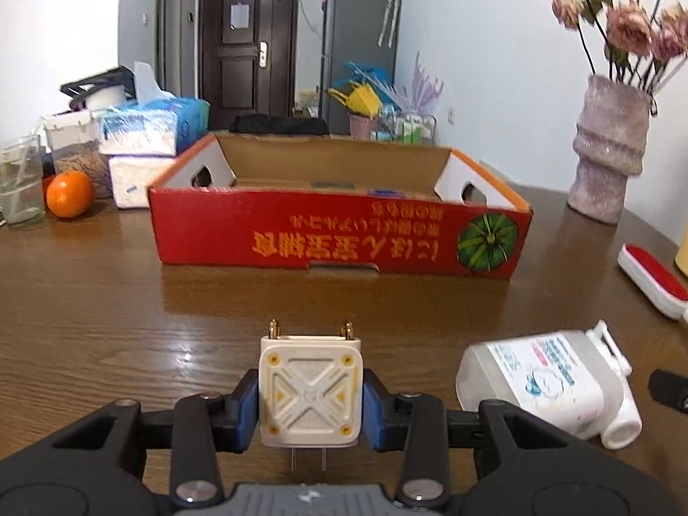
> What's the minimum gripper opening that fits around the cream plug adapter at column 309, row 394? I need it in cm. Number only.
3.4
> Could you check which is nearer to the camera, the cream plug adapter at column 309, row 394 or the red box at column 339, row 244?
cream plug adapter
